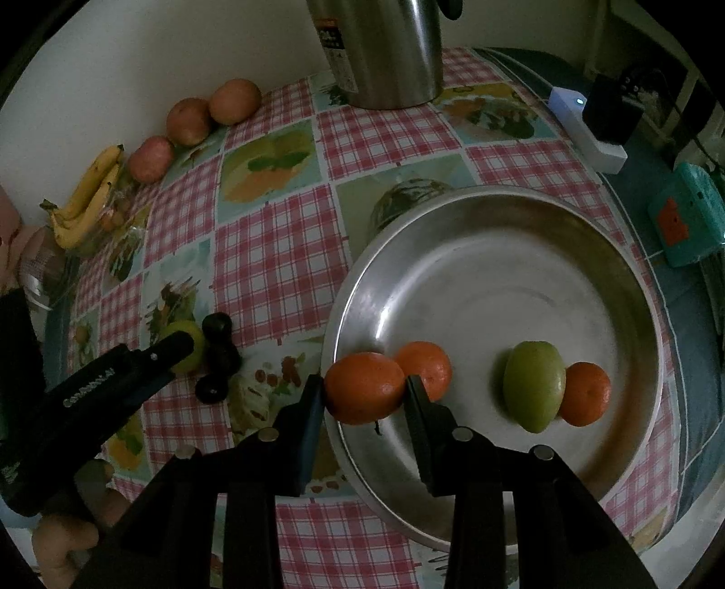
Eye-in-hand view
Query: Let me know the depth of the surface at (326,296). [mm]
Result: 199
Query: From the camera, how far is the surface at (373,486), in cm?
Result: 13.2
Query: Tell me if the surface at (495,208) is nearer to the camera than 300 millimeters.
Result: yes
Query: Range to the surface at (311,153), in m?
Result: 0.239
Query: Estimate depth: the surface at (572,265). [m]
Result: 0.159
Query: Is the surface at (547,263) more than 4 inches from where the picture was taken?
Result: yes
